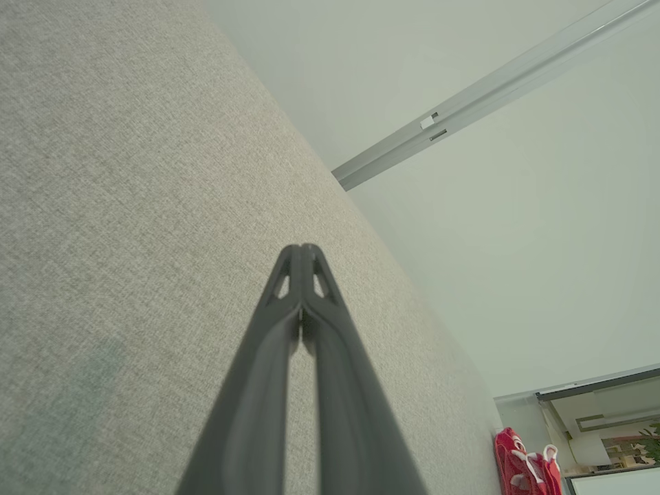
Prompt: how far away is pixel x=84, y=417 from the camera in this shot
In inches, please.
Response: Approx. 4.4 inches.

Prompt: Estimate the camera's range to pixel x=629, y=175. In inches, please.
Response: Approx. 25.8 inches.

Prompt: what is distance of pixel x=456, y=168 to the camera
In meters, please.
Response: Approx. 0.679 meters.

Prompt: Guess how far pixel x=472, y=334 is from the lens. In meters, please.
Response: Approx. 0.978 meters.

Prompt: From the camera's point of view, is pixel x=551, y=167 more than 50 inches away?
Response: No.

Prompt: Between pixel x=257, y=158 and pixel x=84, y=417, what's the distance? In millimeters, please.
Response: Approx. 210 millimeters.

